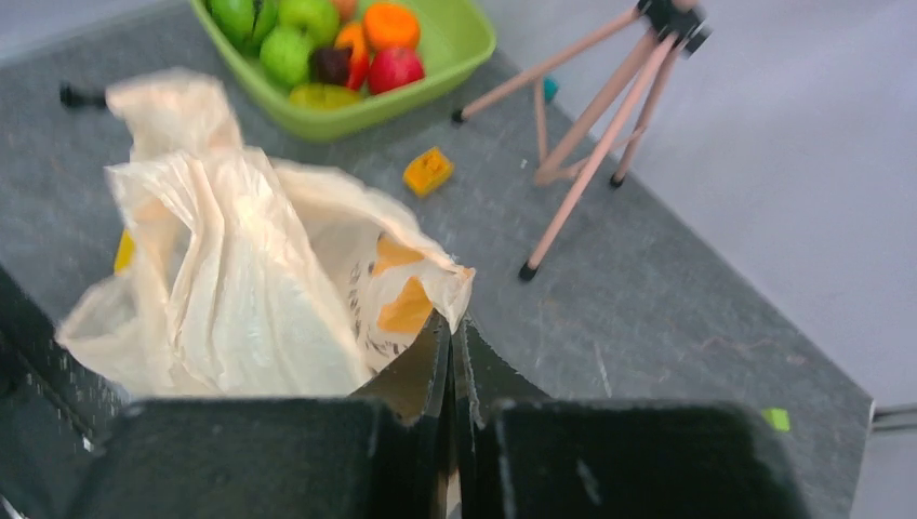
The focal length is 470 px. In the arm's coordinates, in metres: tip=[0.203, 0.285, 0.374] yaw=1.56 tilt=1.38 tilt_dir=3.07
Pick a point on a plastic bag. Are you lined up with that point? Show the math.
Plastic bag: at (297, 305)
Going straight down, the gripper lands at: (344, 445)
Error right in the image ≈ -0.049 m
Error up in the image ≈ 0.009 m
Image right, in the arm's axes = (cos(yaw), sin(yaw)) = (cos(1.56), sin(1.56)) = (0.011, 1.000)
Image up, in the arm's axes = (-sin(yaw), cos(yaw)) = (-1.000, 0.011)
Move = error right × image right + error up × image up = -0.049 × (0.011, 1.000) + 0.009 × (-1.000, 0.011) = (-0.010, -0.049) m
Target = tip + move = (0.203, 0.285) + (-0.010, -0.049) = (0.193, 0.236) m
Length of the move = √((-0.010)² + (-0.049)²) = 0.050 m
Lined up (within 0.02 m)? 0.050 ≥ 0.02, so no
